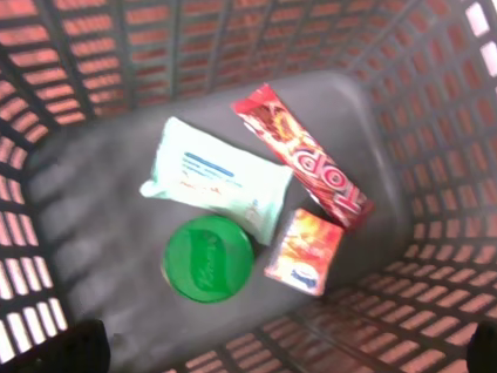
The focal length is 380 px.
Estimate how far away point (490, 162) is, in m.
0.33
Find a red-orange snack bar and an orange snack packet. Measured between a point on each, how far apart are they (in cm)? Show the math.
Red-orange snack bar: pixel (265, 114), depth ~ 39.9 cm
Orange snack packet: pixel (304, 253), depth ~ 37.1 cm
Gap in the image plane ~ 14.8 cm
Depth gap = 39.9 - 37.1 = 2.8 cm
Straight-line distance = sqrt(gap in the image plane**2 + depth gap**2) = sqrt(14.8**2 + 2.8**2) = 15.1 cm
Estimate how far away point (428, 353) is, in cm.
22.6
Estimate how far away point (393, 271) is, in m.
0.39
